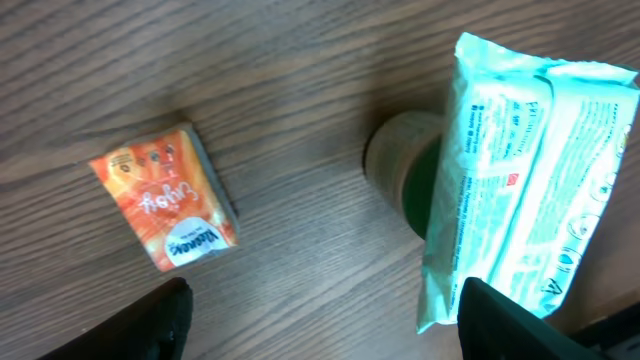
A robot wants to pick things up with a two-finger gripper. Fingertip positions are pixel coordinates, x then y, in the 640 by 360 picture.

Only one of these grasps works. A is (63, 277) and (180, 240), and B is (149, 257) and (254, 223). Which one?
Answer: B

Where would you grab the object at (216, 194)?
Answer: [[122, 219], [235, 170]]

